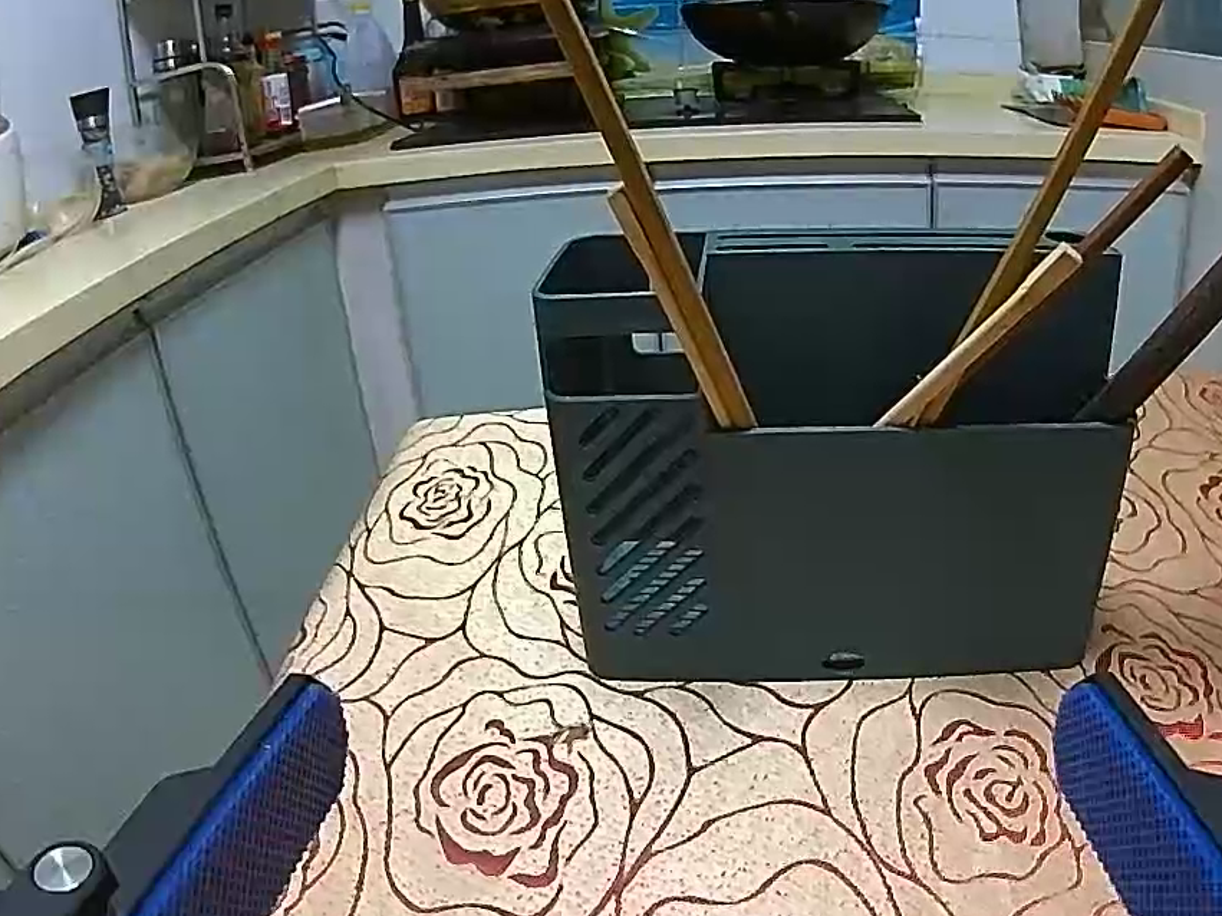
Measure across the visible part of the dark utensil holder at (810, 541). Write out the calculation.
Physical span ≈ 20.5 cm
Edges: (556, 460), (1131, 448)
Span in the image = √((1131 − 556)² + (460 − 448)²) = 575 px
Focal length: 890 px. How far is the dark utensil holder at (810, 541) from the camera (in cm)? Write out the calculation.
Depth = focal length × physical span / span in the image = 890 × 20.5 / 575 = 31.7 cm
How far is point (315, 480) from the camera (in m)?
1.09
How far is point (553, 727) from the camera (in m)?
0.33
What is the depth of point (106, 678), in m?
0.64
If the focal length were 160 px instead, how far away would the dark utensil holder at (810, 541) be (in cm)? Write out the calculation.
Depth = focal length × physical span / span in the image = 160 × 20.5 / 575 = 5.7 cm
